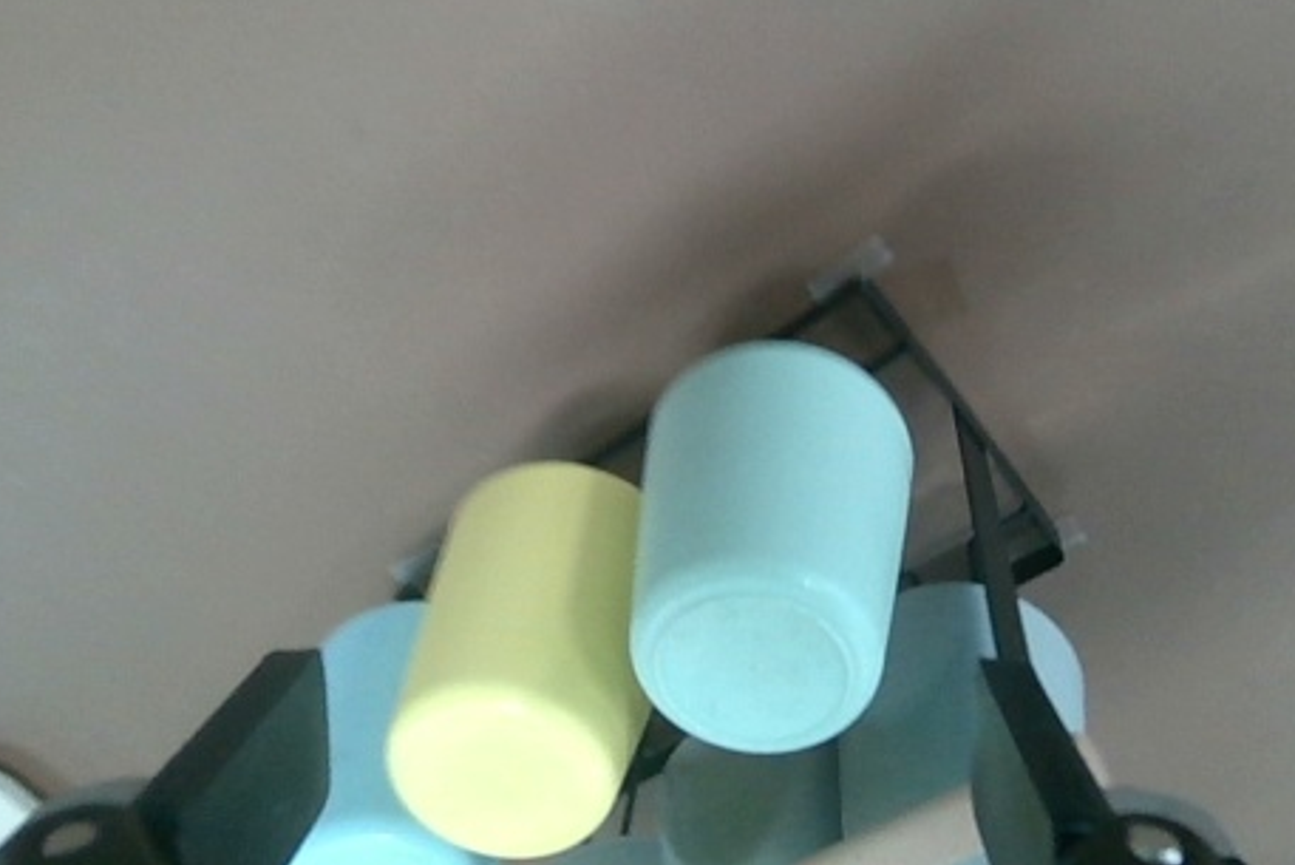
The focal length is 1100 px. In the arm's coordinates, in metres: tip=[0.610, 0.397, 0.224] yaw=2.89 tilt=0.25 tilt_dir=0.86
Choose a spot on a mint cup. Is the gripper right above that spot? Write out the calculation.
Mint cup: pixel (769, 548)
Where the gripper would land: (739, 352)
Offset right in the picture ~ 0.011 m
Offset up in the picture ~ -0.024 m
Picture right, in the arm's axes = (cos(yaw), sin(yaw)) = (cos(2.89), sin(2.89)) = (-0.969, 0.249)
Picture up, in the arm's axes = (-sin(yaw), cos(yaw)) = (-0.249, -0.969)
Move = offset right * picture right + offset up * picture up = 0.011 * (-0.969, 0.249) + (-0.024) * (-0.249, -0.969) = (-0.005, 0.026) m
New position = tip + move = (0.610, 0.397) + (-0.005, 0.026) = (0.605, 0.423) m
Length of the move = sqrt((-0.005)**2 + 0.026**2) = 0.026 m
Lined up (within 0.02 m)? 0.026 >= 0.02, so no
